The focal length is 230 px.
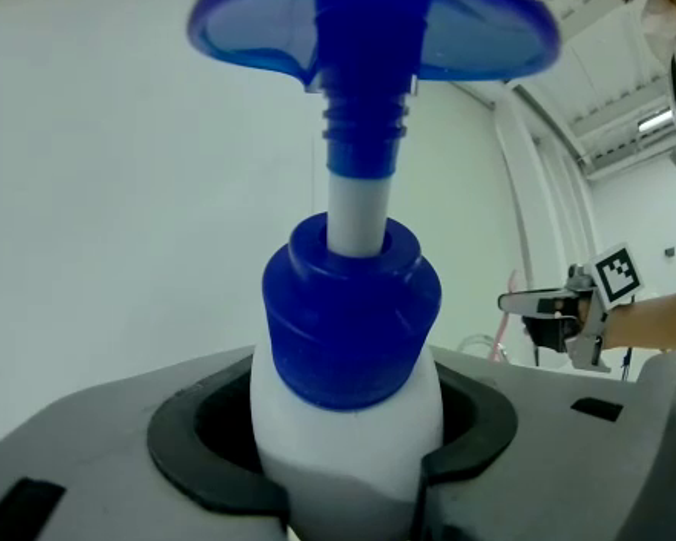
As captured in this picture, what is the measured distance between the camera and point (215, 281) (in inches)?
15.80

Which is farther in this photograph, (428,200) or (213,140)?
(428,200)

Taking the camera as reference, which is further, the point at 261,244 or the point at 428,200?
the point at 428,200

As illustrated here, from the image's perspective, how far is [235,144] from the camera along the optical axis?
427 millimetres

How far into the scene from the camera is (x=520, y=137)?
4.188 ft

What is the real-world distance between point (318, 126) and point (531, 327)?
62.5cm

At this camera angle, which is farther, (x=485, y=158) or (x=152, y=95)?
(x=485, y=158)

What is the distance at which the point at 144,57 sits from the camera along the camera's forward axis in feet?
1.029

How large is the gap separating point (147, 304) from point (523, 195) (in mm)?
1988

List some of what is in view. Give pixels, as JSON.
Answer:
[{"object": "bottle", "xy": [345, 393]}]

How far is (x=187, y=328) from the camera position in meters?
0.374

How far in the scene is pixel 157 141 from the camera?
0.349m

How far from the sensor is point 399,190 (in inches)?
31.26

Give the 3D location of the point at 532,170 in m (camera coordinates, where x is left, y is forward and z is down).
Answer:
(-1.378, 1.259, -0.636)

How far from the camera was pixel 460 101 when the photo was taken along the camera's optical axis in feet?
3.795

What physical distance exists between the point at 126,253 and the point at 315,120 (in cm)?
53.6

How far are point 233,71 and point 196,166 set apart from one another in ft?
1.003

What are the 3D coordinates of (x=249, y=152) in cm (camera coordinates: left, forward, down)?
(19.6, 44.2, -25.6)
